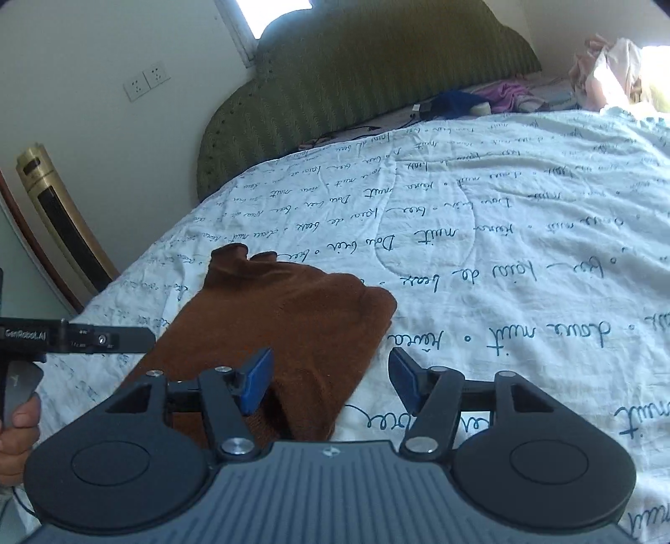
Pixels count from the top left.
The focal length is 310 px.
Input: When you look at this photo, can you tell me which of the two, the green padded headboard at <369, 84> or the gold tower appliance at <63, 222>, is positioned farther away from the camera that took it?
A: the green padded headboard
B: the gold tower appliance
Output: A
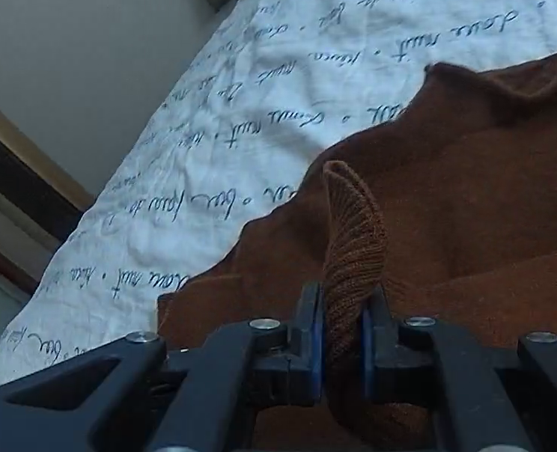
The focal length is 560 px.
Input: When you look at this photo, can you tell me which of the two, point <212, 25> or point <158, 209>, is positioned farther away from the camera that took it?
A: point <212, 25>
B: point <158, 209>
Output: A
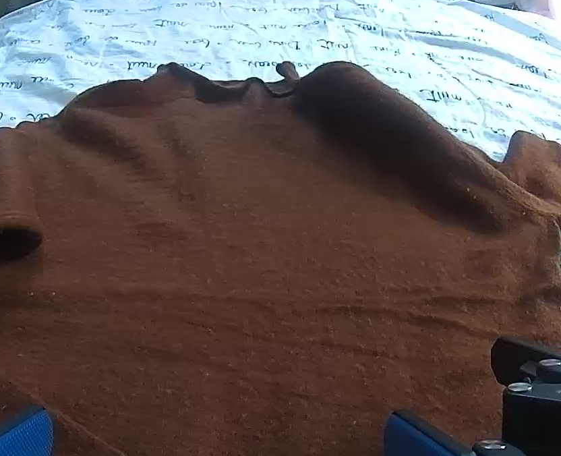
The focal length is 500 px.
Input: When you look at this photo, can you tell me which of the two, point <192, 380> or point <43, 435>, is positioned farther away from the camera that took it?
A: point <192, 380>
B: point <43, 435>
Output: A
